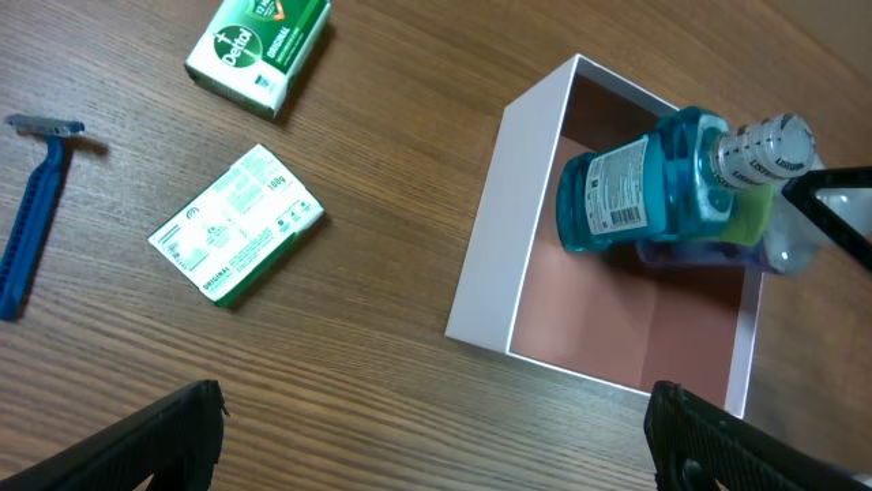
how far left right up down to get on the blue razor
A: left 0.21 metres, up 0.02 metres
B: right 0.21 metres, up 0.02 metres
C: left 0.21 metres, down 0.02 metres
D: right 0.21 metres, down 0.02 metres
A
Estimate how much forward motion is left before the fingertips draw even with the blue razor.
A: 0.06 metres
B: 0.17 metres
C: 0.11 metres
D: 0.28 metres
B
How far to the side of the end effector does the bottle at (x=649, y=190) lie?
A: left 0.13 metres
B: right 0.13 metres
B
